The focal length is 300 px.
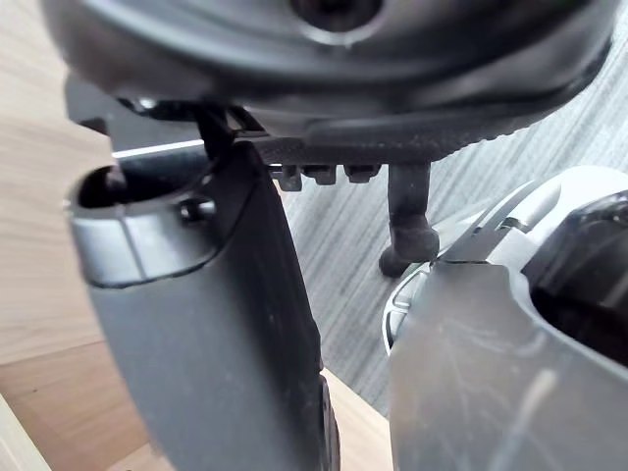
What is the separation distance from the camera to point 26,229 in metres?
0.289

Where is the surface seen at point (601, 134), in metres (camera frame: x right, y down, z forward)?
(0.457, -0.171, 0.476)

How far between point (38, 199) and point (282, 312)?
355mm

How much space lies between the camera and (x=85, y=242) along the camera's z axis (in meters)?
0.043

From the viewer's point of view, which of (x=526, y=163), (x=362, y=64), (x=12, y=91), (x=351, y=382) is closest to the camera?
(x=362, y=64)

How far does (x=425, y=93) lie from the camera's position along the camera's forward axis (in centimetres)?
4.7

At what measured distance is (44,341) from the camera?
0.307 m

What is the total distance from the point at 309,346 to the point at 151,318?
0.123 feet

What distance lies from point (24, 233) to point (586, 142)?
77.1cm

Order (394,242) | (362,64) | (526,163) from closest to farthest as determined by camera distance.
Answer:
(362,64) → (394,242) → (526,163)

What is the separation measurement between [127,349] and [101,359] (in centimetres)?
38.7

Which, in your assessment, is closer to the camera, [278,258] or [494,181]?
[278,258]

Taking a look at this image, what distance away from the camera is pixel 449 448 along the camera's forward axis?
127 mm

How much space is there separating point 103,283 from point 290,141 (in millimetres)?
45

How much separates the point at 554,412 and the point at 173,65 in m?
0.143

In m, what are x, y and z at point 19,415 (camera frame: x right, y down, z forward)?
(-0.252, 0.147, 0.241)

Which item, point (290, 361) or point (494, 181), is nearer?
point (290, 361)

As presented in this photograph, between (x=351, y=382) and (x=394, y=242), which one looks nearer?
(x=394, y=242)

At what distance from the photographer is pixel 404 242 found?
141 mm

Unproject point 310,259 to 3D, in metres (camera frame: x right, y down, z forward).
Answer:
(-0.020, 0.042, 0.639)

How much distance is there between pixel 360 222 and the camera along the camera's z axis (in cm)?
60.2

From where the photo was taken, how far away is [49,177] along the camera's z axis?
287 millimetres

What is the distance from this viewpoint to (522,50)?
0.041 m
